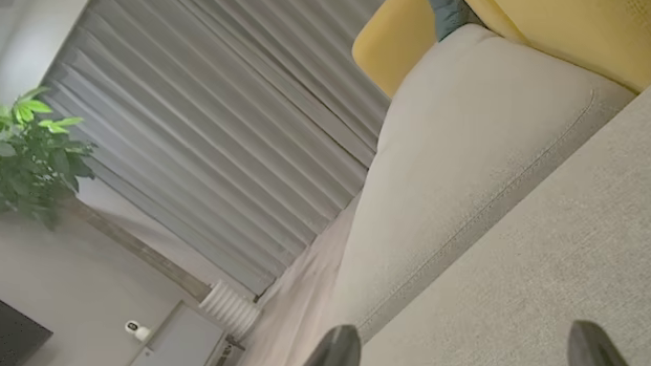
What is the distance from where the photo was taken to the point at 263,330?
10.863 feet

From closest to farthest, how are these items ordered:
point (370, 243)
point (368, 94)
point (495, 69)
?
point (370, 243) → point (495, 69) → point (368, 94)

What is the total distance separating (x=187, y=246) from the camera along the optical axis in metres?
4.518

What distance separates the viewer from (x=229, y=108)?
4.205 meters

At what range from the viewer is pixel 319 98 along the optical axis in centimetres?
406.9

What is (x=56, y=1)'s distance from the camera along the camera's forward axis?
4.160 metres

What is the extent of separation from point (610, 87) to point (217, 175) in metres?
3.937

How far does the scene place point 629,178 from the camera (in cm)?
29.3

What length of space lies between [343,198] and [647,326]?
4042mm

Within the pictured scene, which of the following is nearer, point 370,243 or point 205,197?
point 370,243

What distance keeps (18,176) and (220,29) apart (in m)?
1.556

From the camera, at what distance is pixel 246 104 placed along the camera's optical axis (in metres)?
4.171

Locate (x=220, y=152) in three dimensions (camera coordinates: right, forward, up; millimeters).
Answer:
(-753, 4313, 200)

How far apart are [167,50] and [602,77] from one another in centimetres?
385.7

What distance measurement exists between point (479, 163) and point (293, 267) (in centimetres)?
361.4

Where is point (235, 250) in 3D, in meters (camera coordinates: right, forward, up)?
(-0.729, 4.548, -0.565)

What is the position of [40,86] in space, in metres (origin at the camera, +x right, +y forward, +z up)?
(-1.966, 4.424, 0.633)

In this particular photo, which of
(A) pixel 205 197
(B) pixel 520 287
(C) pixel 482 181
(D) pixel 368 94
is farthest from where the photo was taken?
(A) pixel 205 197

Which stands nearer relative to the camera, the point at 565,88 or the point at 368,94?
the point at 565,88

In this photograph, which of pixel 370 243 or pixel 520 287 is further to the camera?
pixel 370 243

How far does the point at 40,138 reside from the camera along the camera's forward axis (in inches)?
143.65

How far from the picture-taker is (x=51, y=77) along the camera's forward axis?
4373 millimetres

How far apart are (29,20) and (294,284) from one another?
2.481 metres
